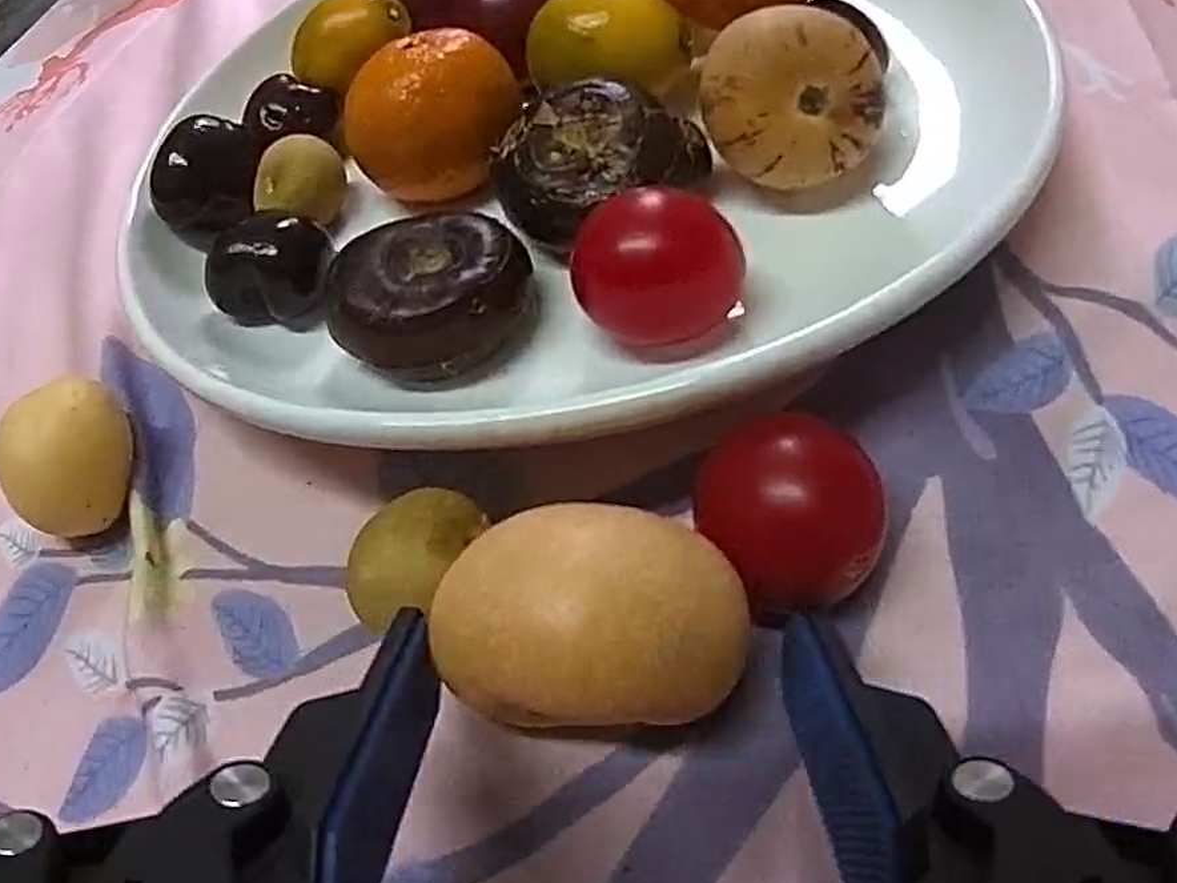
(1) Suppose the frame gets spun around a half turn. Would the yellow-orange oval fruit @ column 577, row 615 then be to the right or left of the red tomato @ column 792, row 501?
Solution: right
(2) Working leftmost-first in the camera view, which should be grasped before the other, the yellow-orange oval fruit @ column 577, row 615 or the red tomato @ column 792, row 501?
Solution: the yellow-orange oval fruit
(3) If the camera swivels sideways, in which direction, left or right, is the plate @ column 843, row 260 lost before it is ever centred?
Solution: left
